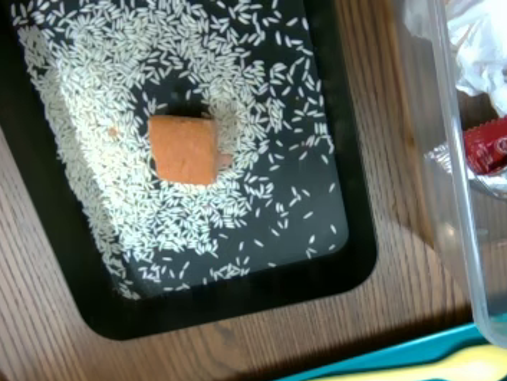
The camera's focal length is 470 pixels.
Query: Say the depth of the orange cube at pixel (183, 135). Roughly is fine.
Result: From where the picture was taken, the orange cube at pixel (183, 135) is about 26 cm away.
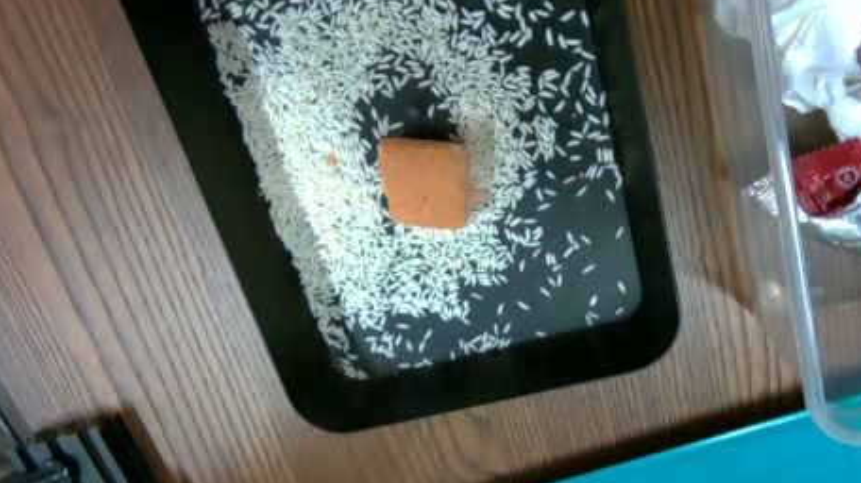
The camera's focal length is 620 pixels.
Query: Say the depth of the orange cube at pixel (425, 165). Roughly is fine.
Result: From where the picture was taken, the orange cube at pixel (425, 165) is about 26 cm away.
